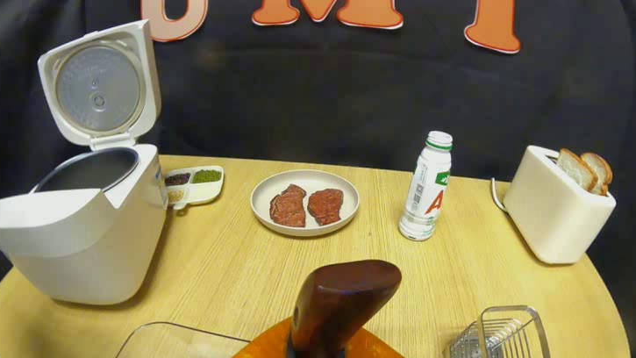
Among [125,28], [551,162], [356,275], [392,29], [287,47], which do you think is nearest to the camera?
[356,275]

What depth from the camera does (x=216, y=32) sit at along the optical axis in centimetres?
63.0

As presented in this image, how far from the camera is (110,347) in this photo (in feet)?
0.719

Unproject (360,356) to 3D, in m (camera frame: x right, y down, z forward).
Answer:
(0.018, 0.081, 0.092)

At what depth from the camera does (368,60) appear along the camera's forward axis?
62.0 cm

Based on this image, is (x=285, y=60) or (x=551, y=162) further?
(x=285, y=60)

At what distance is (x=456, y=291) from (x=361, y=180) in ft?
1.237

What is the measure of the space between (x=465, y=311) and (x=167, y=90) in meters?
0.960

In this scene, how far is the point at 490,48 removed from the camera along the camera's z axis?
0.536m

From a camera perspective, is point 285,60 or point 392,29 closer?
point 392,29

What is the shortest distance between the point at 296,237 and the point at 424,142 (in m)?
0.461

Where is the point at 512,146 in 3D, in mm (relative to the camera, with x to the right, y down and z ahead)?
(553, -112, 658)

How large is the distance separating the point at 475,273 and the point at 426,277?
0.288 feet

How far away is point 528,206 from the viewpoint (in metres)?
0.426

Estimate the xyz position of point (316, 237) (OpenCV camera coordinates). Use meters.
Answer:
(-0.003, 0.110, 0.461)

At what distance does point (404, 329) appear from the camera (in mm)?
288

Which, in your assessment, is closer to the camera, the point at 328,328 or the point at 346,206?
the point at 328,328

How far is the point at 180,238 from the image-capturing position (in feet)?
1.456

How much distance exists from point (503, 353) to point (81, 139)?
0.795 metres

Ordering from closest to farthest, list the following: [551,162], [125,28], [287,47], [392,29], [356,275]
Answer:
[356,275]
[125,28]
[551,162]
[392,29]
[287,47]

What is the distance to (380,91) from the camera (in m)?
0.659

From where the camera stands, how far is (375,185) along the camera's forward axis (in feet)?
2.081

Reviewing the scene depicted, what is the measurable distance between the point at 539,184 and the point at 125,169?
753mm
